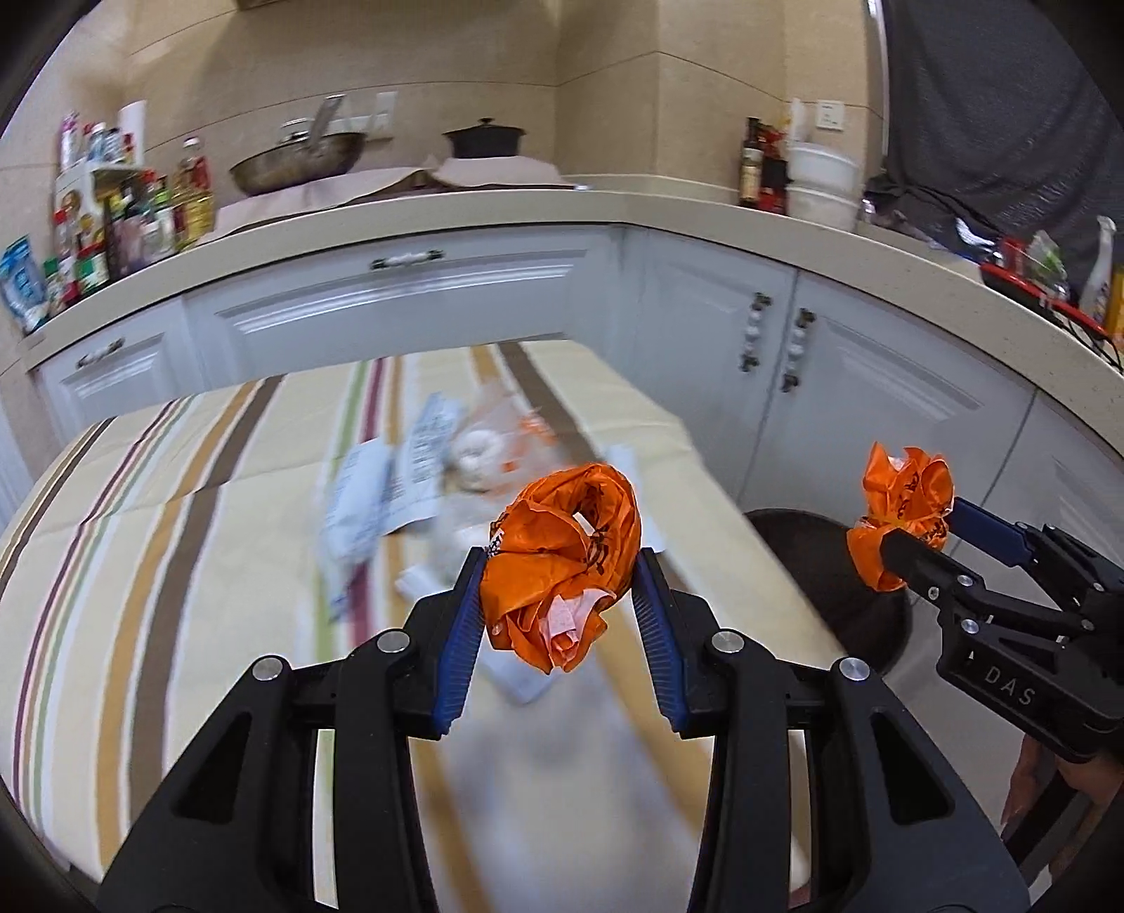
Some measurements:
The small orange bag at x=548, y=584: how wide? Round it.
about 4 centimeters

